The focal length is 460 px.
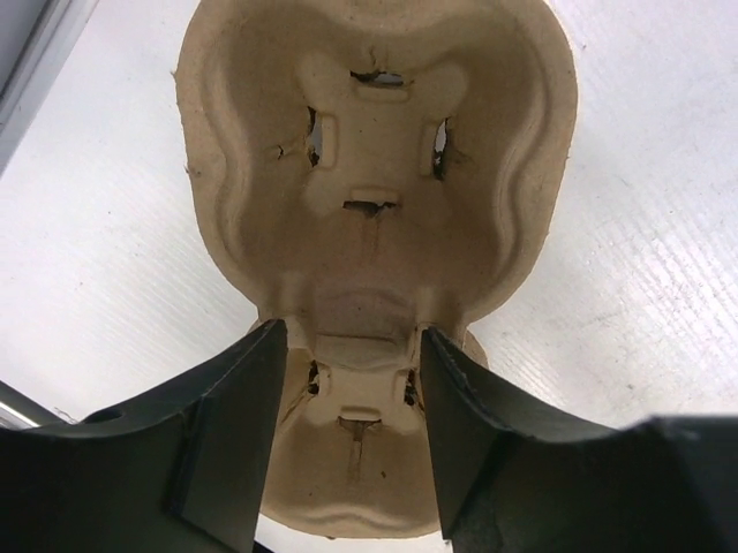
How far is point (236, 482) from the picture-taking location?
0.10 meters

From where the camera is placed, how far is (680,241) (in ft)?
0.64

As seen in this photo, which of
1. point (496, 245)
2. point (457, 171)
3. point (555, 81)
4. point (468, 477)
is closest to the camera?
point (468, 477)

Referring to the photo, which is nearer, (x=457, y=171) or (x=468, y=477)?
(x=468, y=477)

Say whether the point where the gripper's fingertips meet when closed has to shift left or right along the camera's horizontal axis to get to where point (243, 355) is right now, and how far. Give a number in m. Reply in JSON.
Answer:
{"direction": "left", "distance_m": 0.025}

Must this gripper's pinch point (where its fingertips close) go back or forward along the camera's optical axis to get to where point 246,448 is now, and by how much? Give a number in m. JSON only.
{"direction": "back", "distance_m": 0.047}

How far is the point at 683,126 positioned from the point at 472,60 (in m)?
0.10

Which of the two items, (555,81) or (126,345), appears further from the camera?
(126,345)

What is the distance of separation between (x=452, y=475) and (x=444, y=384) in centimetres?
2.0

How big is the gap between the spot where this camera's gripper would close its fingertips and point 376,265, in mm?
24

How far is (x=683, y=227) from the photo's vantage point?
0.19 m

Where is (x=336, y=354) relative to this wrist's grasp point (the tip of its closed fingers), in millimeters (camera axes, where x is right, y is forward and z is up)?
(-5, 4, -7)

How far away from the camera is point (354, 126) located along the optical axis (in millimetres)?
154

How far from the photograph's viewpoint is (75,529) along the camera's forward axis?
49mm

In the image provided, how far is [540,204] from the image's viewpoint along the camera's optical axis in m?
0.12

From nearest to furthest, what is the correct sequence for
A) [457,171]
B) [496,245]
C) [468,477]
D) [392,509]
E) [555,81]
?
[468,477], [555,81], [496,245], [457,171], [392,509]

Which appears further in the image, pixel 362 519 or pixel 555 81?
pixel 362 519

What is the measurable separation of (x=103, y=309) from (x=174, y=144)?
0.344 ft

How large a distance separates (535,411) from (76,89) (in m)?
0.21

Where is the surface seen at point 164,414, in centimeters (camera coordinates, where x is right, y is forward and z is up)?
(-3.3, 7.4, -2.2)

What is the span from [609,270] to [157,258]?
0.705 feet

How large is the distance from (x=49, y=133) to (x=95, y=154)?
0.069 feet

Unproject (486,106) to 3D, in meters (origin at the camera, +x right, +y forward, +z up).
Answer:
(0.035, 0.134, 0.052)

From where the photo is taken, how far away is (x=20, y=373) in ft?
0.89

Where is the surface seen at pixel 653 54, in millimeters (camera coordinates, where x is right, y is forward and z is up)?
(105, 164, 83)

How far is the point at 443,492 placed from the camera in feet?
0.32

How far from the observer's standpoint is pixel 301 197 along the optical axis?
0.535ft
